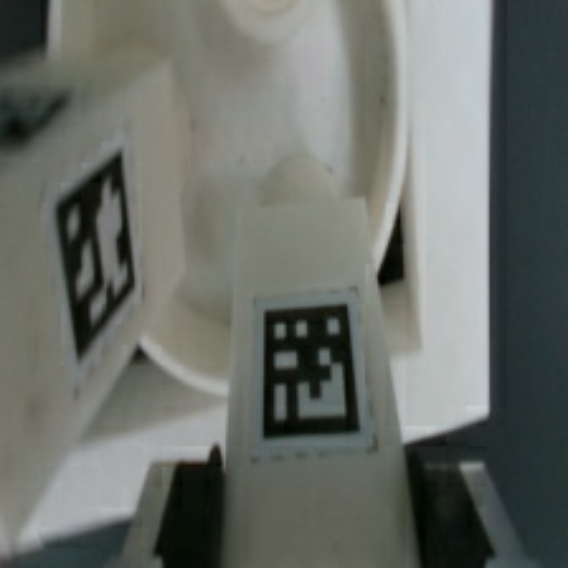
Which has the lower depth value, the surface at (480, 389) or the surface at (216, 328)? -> The surface at (480, 389).
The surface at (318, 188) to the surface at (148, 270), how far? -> Around 56 millimeters.
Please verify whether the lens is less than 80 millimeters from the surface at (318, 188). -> Nope.
